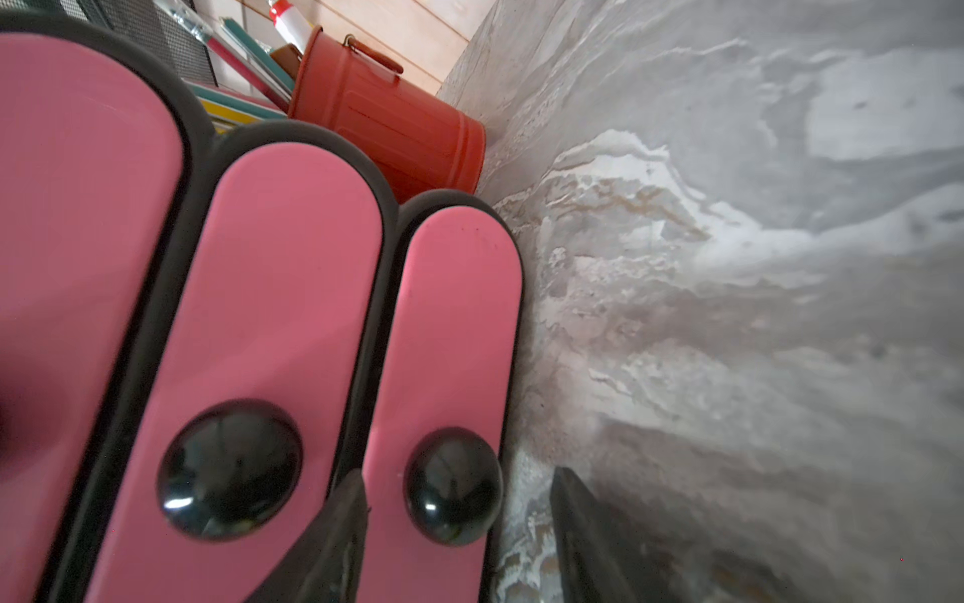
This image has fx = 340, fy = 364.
the black knob at (453, 472) - width: 31 mm
